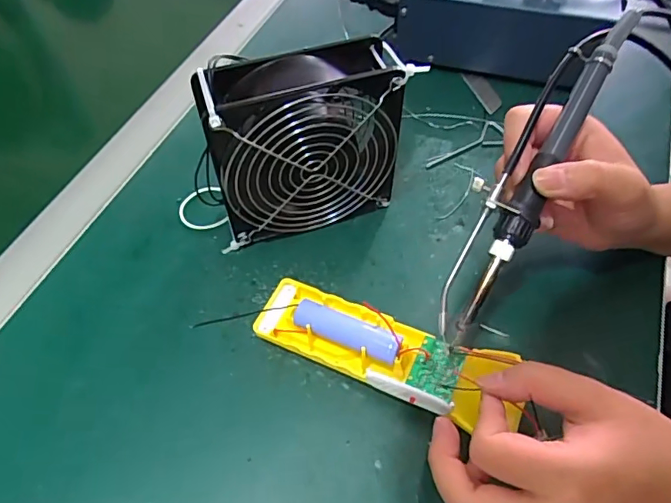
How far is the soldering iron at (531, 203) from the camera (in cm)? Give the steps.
Edges: (626, 13), (457, 348)
Actual size parallel to the image plane ≈ 20.6 cm
Size in pixels = sqrt((626 - 457)^2 + (348 - 13)^2) = 375 px
Focal length ≈ 500 px
Depth = focal length * actual size / size in pixels = 500 * 20.6 / 375 = 27.5 cm
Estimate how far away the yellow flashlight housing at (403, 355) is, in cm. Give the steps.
Edges: (269, 296), (480, 391)
Actual size parallel to the image plane ≈ 13.8 cm
Size in pixels = sqrt((480 - 269)^2 + (391 - 296)^2) = 231 px
Depth = focal length * actual size / size in pixels = 500 * 13.8 / 231 = 29.9 cm
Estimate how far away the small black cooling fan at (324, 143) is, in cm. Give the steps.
Edges: (201, 122), (430, 66)
Actual size parallel to the image plane ≈ 15.8 cm
Size in pixels = sqrt((430 - 201)^2 + (122 - 66)^2) = 236 px
Depth = focal length * actual size / size in pixels = 500 * 15.8 / 236 = 33.5 cm
